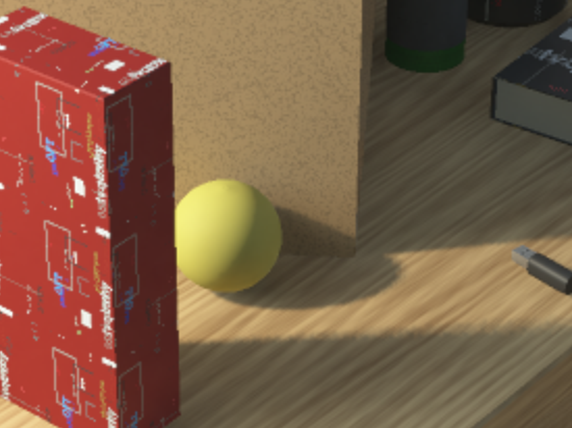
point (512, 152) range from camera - 45.2 in
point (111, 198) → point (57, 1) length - 7.2 in
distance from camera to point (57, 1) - 38.9 in
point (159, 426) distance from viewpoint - 36.6 in
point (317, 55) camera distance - 39.1 in
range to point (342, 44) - 39.0 in
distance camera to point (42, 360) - 36.1 in
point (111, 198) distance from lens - 33.1 in
